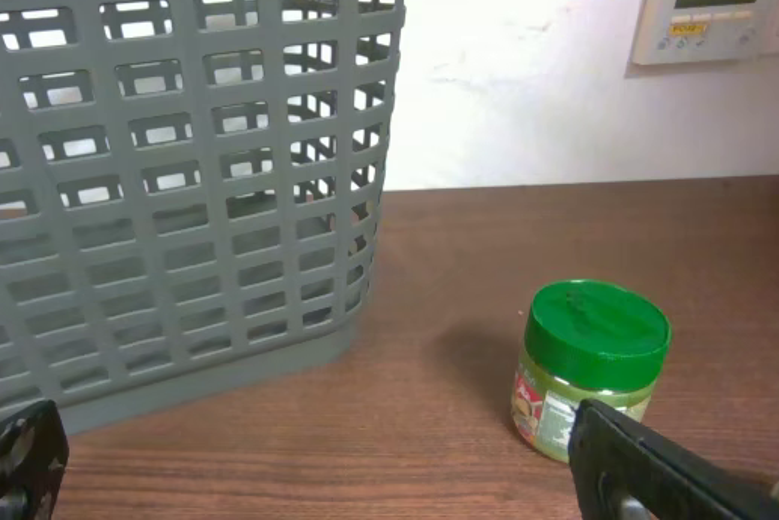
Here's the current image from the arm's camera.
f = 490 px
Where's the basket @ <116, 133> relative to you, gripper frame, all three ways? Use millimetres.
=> 88 mm to the left, 29 mm up, 137 mm forward
